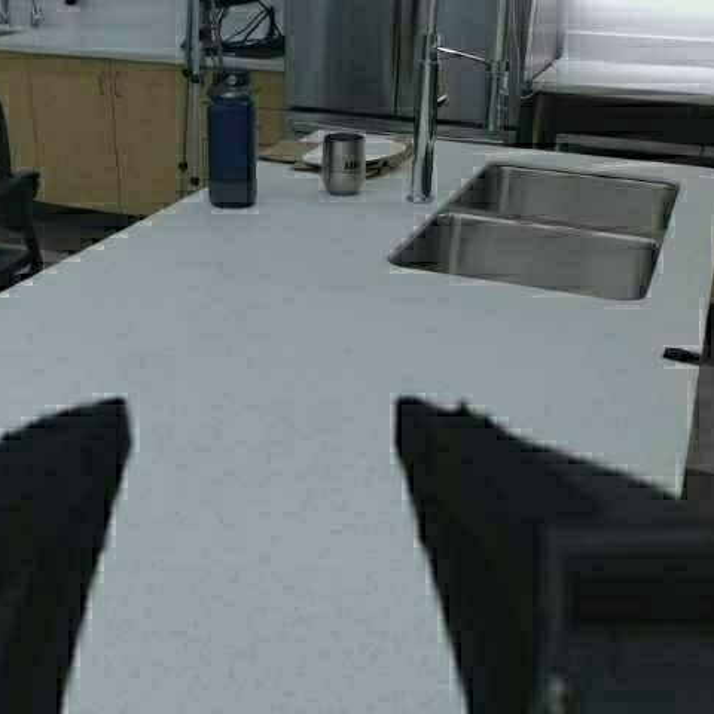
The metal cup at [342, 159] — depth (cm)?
174.3 cm from the camera.
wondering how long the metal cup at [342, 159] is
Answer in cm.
It's 11.0 cm long.
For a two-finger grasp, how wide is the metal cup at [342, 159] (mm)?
About 76 mm, judging by the image.
